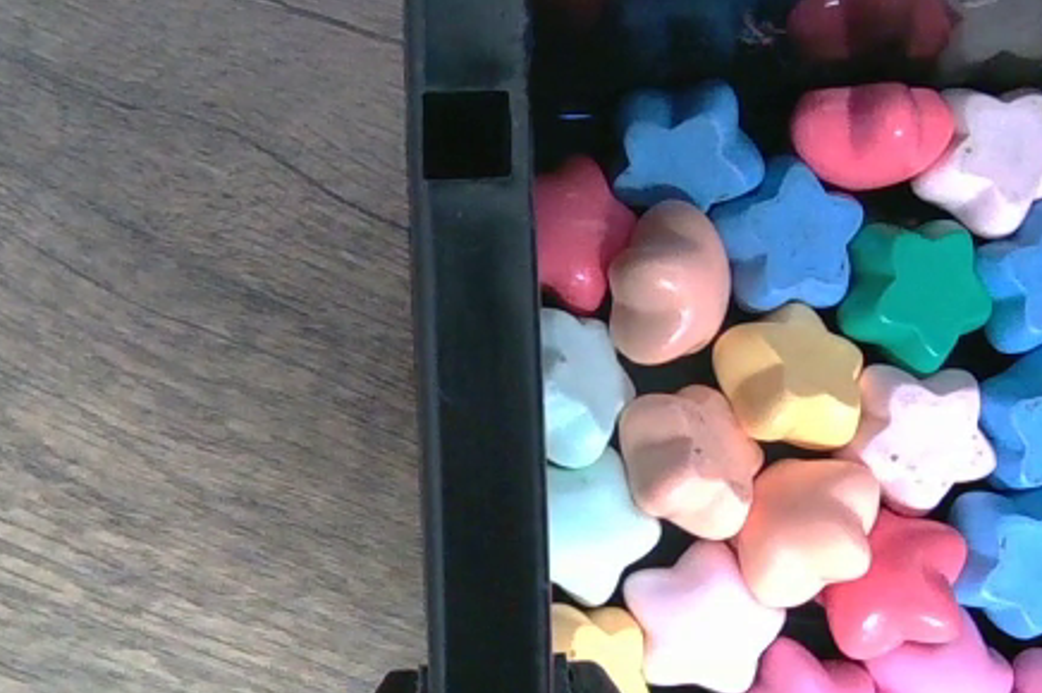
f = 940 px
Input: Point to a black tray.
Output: [476, 278]
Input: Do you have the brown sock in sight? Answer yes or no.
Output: no
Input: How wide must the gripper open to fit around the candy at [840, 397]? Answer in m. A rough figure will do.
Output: about 0.02 m
